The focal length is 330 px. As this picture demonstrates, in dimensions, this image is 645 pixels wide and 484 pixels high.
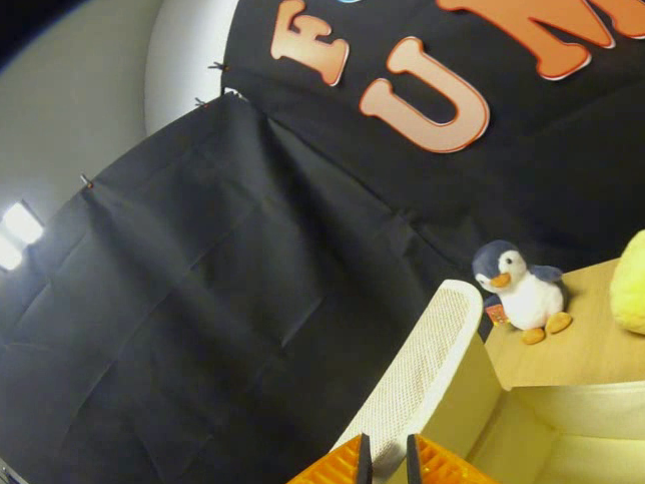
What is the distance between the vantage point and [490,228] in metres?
0.852

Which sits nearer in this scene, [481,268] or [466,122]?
[481,268]

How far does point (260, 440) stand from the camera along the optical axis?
797 mm

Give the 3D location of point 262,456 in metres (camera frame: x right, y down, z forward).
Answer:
(-0.217, 0.709, 0.773)

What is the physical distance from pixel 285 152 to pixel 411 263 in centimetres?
65.5

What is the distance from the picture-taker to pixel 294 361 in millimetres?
931

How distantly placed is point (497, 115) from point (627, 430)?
2.204 feet

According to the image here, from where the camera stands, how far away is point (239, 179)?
117.3 centimetres

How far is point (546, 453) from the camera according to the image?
25.2 cm

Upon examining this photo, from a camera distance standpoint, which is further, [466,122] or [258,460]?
[258,460]

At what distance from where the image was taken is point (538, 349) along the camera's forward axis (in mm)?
485

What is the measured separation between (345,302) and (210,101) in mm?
1185

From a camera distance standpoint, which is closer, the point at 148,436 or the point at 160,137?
the point at 148,436

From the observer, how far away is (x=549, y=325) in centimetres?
47.5

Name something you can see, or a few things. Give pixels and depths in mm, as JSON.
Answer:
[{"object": "storage box", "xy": [636, 450], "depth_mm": 150}]

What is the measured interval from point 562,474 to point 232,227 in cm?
110.8

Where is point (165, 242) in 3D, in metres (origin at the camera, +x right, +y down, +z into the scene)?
(-0.526, -0.023, 1.017)

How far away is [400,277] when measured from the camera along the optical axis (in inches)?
42.37
